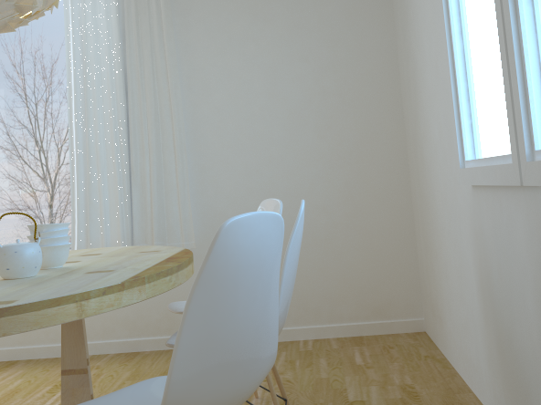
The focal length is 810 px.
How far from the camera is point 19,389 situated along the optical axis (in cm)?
439

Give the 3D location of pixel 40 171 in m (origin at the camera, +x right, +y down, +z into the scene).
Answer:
(-1.50, -0.20, 5.26)

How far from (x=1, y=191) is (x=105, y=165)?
2.54 ft

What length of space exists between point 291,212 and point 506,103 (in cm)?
286

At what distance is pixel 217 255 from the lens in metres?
1.71

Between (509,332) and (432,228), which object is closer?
(509,332)

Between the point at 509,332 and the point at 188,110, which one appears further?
the point at 188,110

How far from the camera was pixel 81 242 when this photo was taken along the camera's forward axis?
5068mm

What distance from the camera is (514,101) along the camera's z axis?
2.23 m

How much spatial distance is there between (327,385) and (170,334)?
59.0 inches

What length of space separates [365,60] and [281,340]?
182 cm

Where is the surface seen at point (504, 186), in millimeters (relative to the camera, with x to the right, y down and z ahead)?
(759, -54, 2643)

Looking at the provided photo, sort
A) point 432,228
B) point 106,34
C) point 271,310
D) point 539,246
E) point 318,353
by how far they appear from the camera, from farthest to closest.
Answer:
1. point 106,34
2. point 318,353
3. point 432,228
4. point 539,246
5. point 271,310

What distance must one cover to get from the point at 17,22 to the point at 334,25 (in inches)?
103

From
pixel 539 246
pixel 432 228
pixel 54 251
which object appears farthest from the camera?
pixel 432 228

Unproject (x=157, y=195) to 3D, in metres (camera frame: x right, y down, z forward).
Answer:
(-0.70, -0.04, 5.03)

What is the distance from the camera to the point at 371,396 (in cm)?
370

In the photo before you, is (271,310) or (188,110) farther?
(188,110)

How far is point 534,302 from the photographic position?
2.45 metres

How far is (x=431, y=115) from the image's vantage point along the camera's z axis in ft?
13.0

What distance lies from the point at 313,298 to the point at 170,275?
2.63 metres

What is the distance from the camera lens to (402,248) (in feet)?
16.7

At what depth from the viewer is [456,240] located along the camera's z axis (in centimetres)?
365
